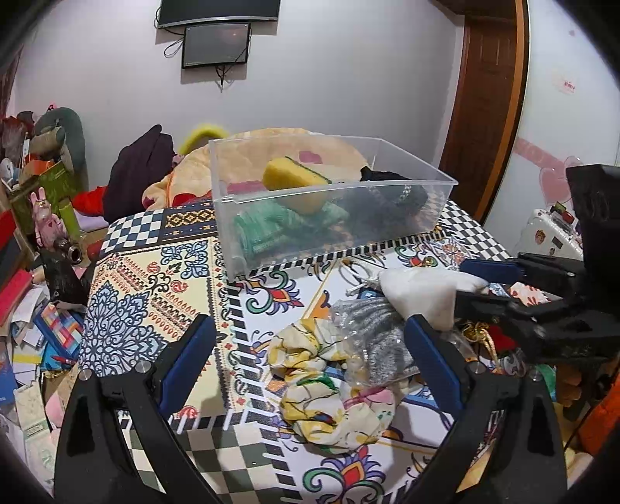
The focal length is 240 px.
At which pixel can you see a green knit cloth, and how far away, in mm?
[267, 229], 174 mm

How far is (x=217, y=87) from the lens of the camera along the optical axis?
114.1 centimetres

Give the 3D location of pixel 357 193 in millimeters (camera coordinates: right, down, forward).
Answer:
(37, -46, 186)

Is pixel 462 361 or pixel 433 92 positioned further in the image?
pixel 433 92

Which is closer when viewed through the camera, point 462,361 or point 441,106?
point 462,361

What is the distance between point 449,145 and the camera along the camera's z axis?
192.2cm

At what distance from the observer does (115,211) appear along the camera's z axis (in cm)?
57.4

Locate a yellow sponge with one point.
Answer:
(293, 174)

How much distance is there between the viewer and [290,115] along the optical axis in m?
1.432

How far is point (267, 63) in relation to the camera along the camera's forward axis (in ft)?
3.751

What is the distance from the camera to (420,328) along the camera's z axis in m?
0.094

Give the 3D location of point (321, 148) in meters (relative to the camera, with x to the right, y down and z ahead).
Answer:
(0.014, -0.142, 0.312)

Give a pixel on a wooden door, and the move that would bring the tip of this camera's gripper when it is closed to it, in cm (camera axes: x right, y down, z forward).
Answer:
(484, 97), offset (152.2, -138.3, 121.6)

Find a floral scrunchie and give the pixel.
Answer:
(325, 387)

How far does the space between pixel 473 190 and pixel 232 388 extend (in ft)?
7.649

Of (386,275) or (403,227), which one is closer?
(386,275)

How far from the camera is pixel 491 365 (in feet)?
0.453

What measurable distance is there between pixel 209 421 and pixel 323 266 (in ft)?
0.515

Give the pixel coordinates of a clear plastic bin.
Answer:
(348, 229)

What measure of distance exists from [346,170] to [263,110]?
1.328 m

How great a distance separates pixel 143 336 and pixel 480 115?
244.9cm

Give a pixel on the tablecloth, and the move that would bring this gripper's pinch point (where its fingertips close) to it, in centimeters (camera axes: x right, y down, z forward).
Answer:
(154, 294), offset (-13.4, 0.3, 4.0)

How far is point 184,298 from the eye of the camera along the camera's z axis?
0.567 ft
